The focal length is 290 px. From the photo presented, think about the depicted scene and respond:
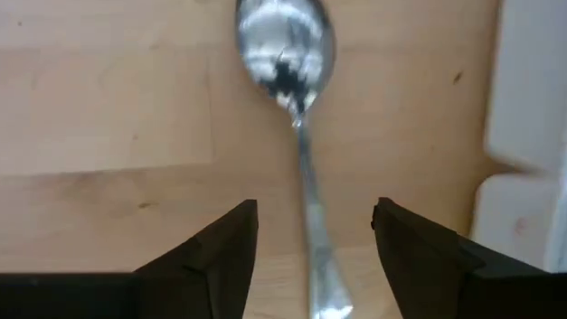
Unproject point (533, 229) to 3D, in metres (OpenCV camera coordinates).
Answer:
(0.124, 0.035, 0.142)

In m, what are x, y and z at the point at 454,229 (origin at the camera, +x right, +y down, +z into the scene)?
(0.095, 0.039, 0.161)

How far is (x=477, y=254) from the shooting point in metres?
0.064

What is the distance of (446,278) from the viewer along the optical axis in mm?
65

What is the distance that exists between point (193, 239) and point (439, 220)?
0.456 feet

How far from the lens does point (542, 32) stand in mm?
133

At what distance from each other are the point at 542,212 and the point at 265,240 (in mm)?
134

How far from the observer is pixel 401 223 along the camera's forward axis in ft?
0.273

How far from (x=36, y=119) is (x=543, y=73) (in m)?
0.213

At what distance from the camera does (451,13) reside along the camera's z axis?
139mm

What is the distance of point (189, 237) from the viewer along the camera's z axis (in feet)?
0.433

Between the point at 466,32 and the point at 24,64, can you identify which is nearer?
the point at 24,64

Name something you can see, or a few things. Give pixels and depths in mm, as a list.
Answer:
- spoon (307, 175): 138 mm

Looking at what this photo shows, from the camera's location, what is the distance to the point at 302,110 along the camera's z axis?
0.417ft

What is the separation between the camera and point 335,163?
140mm

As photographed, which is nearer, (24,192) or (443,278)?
(443,278)

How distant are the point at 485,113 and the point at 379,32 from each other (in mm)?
73

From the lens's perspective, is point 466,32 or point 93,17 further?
point 466,32
